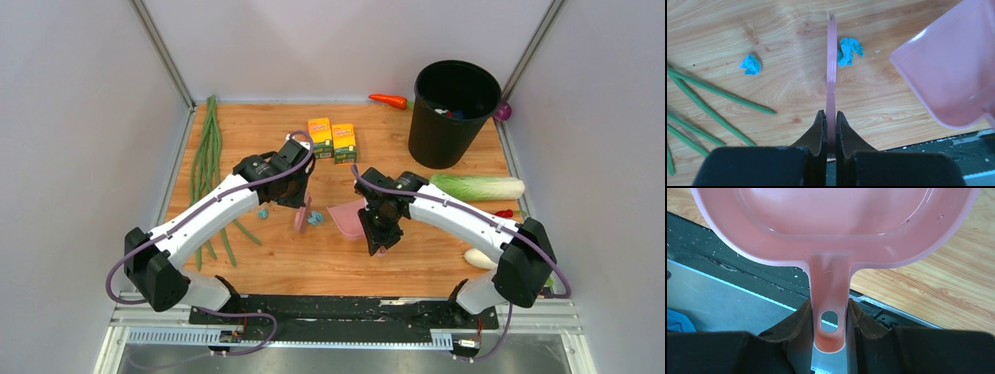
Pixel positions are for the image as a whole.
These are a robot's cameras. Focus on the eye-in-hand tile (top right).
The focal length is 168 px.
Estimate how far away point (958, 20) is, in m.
0.206
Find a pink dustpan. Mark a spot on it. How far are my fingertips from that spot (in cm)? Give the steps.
Where the fingertips would meet: at (832, 114), depth ≈ 14.9 cm
Pink dustpan: at (949, 77), depth ≈ 22.4 cm
Ahead = object depth - fingertip depth = 22.4 - 14.9 = 7.5 cm
Right of the fingertips ≈ 15.7 cm
Down from the fingertips ≈ -4.1 cm
Distance = √(ahead² + right² + down²) = √(7.5² + 15.7² + (-4.1)²) = 17.9 cm
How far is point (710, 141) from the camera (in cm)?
32.8
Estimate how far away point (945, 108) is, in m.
0.225
